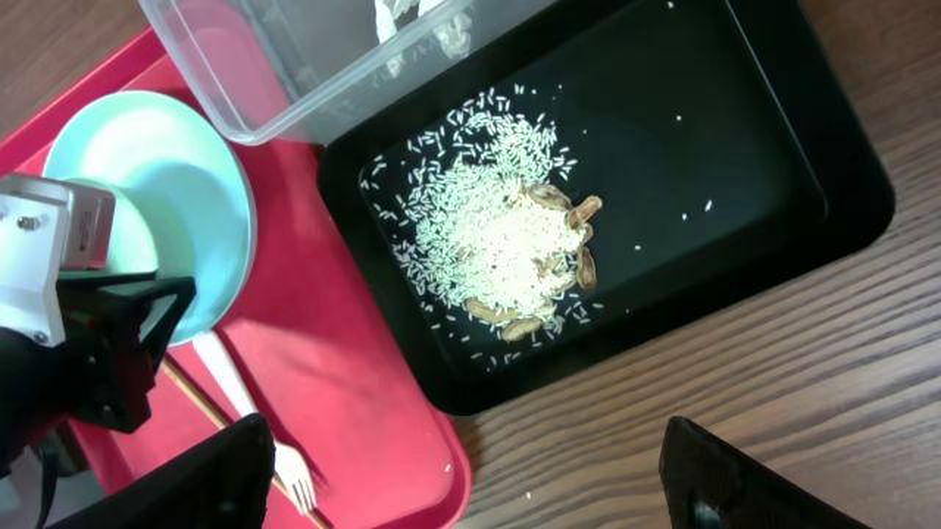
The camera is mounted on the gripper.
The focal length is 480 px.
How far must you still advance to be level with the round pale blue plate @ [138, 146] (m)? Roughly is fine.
0.28
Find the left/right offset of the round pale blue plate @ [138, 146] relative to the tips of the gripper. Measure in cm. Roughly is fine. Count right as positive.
-24
